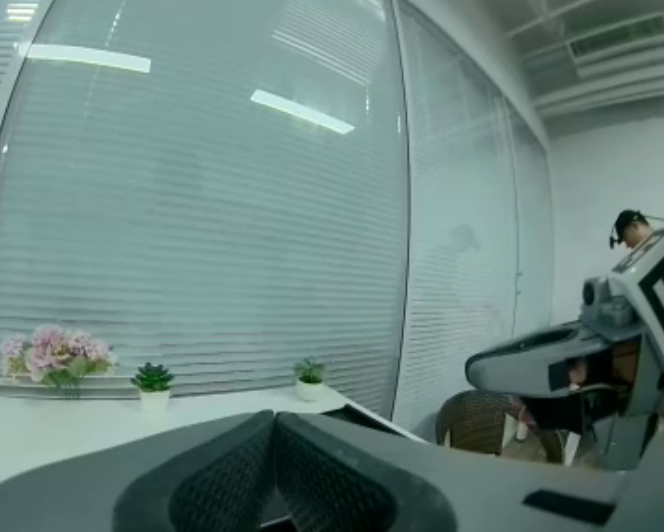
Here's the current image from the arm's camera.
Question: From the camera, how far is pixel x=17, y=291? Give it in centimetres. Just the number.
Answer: 29.8

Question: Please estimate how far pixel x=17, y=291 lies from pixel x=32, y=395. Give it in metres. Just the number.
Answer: 0.196

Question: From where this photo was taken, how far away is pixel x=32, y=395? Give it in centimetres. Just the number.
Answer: 28.7

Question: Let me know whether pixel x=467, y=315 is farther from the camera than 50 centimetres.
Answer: yep

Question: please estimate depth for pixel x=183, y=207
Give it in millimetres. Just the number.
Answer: 500

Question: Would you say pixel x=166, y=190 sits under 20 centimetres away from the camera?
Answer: nope

